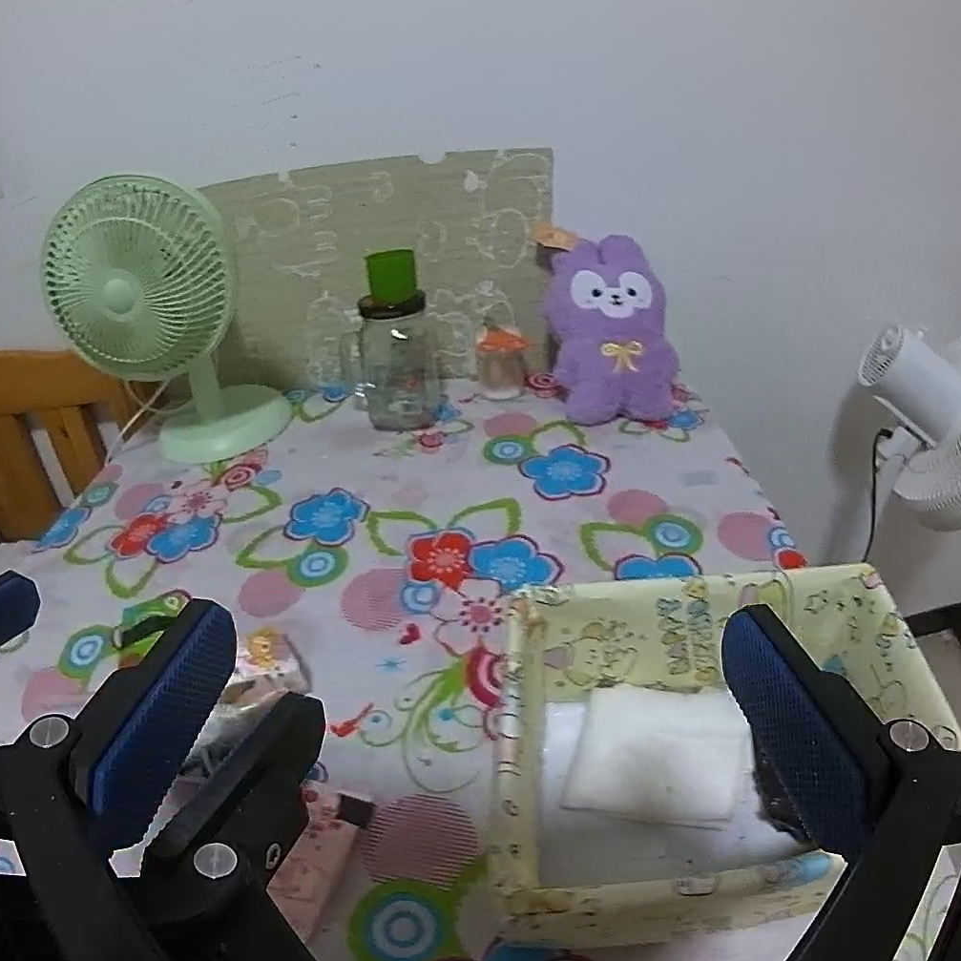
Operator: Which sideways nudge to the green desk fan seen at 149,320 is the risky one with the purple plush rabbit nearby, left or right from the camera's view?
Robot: right
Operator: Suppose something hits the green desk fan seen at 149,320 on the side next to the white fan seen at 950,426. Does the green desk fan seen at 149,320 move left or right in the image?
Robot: left
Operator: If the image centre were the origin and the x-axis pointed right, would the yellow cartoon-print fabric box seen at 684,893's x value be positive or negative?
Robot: positive
